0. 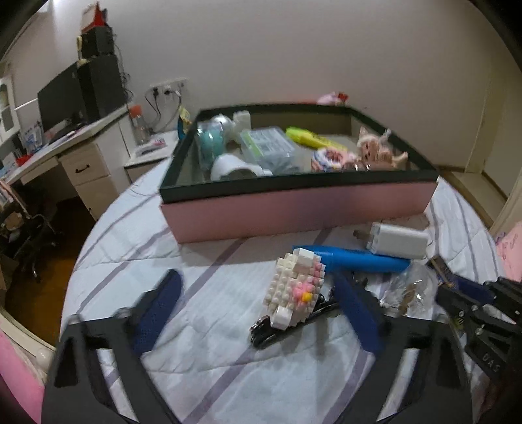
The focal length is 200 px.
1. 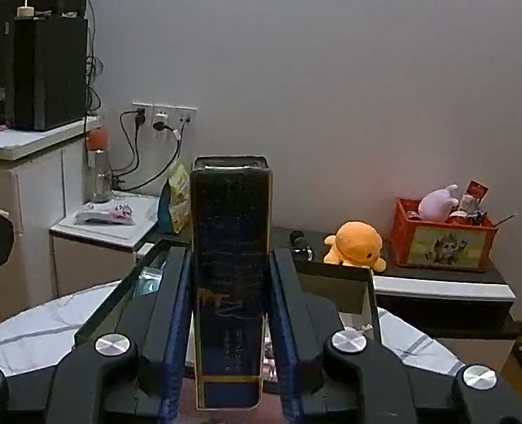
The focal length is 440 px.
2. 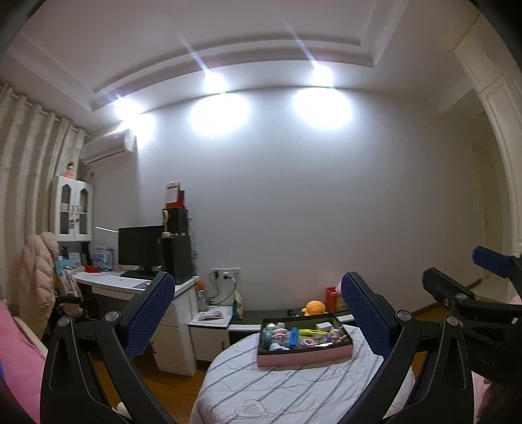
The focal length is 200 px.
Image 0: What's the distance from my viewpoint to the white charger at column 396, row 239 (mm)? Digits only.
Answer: 125
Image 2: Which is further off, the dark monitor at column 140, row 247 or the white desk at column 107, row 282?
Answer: dark monitor
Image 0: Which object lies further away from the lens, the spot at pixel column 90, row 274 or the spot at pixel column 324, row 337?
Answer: spot at pixel column 90, row 274
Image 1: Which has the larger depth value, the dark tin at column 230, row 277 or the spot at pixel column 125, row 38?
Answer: spot at pixel column 125, row 38
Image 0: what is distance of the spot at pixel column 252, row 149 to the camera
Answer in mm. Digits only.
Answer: 216
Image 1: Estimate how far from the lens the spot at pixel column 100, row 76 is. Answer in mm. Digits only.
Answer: 1466
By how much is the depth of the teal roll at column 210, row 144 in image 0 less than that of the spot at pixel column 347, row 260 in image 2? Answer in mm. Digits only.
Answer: 1372
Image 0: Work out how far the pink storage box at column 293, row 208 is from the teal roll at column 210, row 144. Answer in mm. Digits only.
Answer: 130
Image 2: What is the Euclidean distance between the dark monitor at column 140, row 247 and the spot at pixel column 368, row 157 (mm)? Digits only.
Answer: 2256
